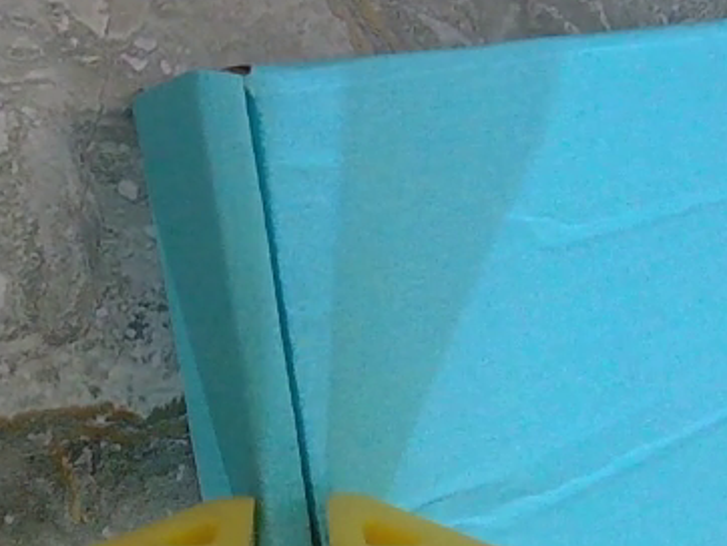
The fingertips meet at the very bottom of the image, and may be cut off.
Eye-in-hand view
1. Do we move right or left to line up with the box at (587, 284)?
right
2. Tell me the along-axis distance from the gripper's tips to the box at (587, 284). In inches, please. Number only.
1
